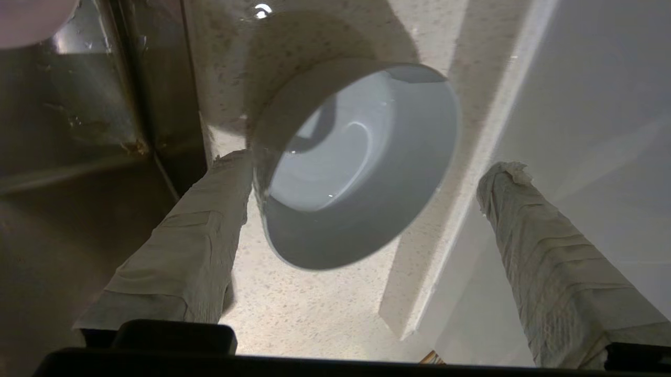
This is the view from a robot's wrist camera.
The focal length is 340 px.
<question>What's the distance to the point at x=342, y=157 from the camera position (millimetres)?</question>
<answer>218</answer>
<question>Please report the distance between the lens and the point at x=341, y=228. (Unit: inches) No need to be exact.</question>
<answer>9</answer>
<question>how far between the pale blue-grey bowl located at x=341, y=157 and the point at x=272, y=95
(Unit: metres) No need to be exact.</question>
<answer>0.06</answer>
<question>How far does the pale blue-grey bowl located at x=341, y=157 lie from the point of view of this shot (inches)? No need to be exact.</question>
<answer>9</answer>
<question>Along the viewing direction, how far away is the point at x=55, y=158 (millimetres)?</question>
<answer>328</answer>
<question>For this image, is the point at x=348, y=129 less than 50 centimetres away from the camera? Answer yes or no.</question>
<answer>Yes.</answer>
